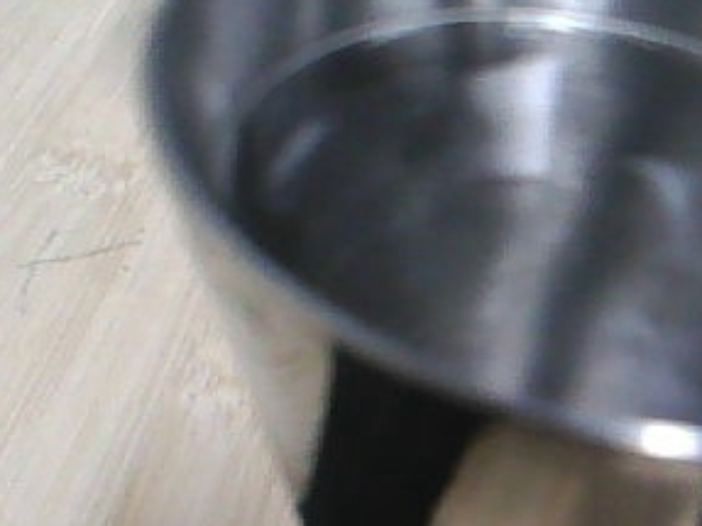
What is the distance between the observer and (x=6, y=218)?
0.740ft

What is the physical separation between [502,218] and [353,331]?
0.04 metres

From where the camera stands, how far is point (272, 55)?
77 mm

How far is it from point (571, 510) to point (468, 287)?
3.5cm

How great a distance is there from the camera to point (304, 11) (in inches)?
3.08

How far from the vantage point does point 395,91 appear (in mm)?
84

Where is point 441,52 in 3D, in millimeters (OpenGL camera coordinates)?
(6, 15, -84)

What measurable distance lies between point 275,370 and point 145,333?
0.523 feet

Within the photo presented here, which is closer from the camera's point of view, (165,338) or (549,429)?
(549,429)

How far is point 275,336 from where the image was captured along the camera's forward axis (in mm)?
53

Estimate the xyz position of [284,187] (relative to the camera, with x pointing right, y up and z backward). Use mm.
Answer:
(-4, 5, -80)

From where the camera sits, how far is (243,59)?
7.5 cm

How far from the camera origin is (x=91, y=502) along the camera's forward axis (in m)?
0.17

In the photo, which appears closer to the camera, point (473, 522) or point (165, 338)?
point (473, 522)

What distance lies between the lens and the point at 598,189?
0.283ft

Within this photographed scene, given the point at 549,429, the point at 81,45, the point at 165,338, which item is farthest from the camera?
the point at 81,45

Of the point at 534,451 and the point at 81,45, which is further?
the point at 81,45

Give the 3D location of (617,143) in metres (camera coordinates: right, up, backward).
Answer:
(0.019, 0.009, -0.085)

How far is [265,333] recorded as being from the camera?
2.14 inches

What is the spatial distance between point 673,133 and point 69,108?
19.4cm

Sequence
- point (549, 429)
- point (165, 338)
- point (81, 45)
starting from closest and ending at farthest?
point (549, 429), point (165, 338), point (81, 45)

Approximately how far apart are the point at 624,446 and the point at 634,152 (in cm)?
4.1
